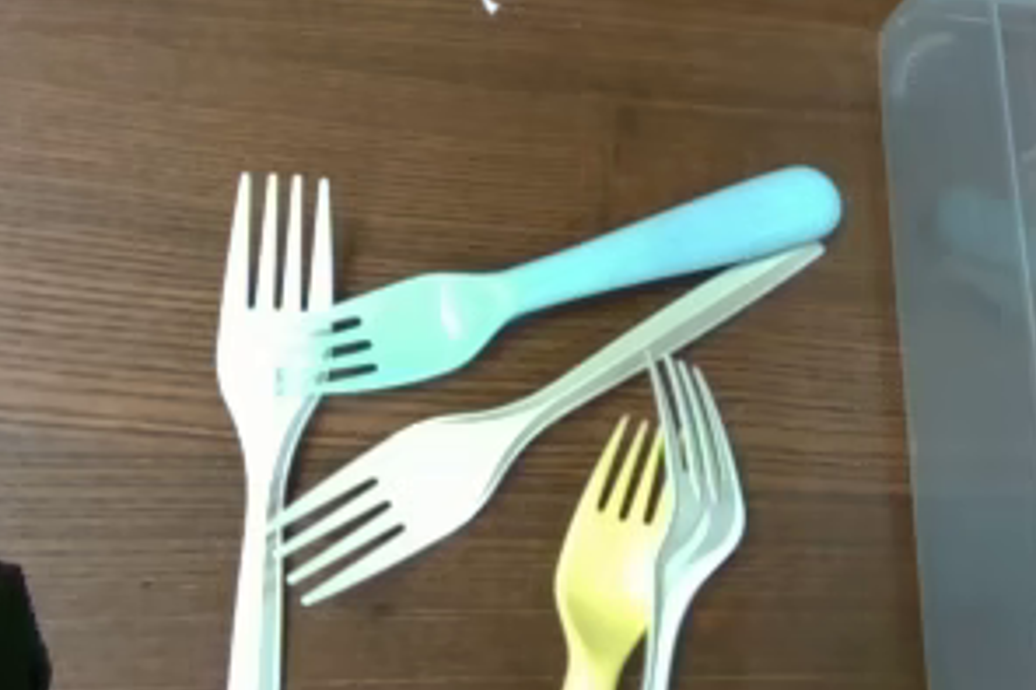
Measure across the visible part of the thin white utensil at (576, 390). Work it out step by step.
Actual size ≈ 16.2 cm
Endpoints: (284, 566), (819, 245)
Apparent size = √((819 - 284)² + (566 - 245)²) = 624 px
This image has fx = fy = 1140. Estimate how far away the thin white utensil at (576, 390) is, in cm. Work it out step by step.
Distance from the camera = focal length · actual size / apparent size = 1140 · 16.2 / 624 = 29.6 cm
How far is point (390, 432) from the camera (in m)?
0.28
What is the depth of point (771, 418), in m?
0.30
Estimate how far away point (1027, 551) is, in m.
0.25
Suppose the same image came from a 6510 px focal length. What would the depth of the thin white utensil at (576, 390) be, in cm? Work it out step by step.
Distance from the camera = focal length · actual size / apparent size = 6510 · 16.2 / 624 = 169.0 cm
